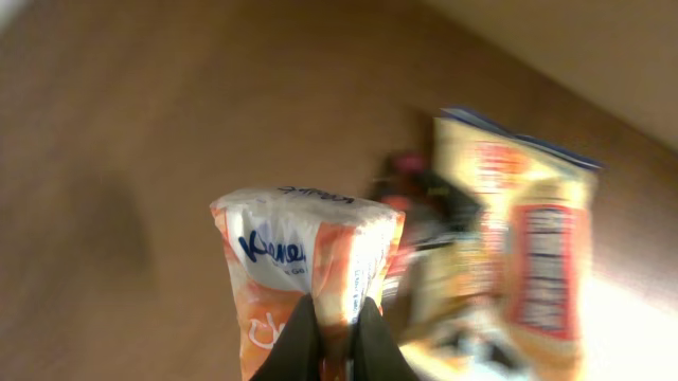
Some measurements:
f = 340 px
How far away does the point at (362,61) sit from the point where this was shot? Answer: 292 millimetres.
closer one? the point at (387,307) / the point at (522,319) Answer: The point at (522,319).
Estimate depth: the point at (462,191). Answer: 253 millimetres.
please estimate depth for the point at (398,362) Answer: 60 millimetres.
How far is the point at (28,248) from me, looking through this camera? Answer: 248 millimetres.
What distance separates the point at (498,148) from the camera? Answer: 252 millimetres.
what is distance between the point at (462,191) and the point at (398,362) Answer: 211 millimetres.
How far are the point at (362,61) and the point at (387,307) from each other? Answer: 201 millimetres.
